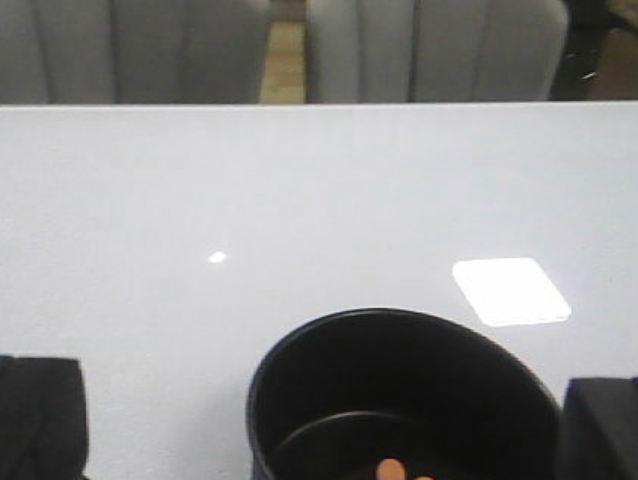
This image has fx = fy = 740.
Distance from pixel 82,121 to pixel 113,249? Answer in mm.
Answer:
225 mm
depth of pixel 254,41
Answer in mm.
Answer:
1146 mm
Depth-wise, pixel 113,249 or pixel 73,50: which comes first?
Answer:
pixel 113,249
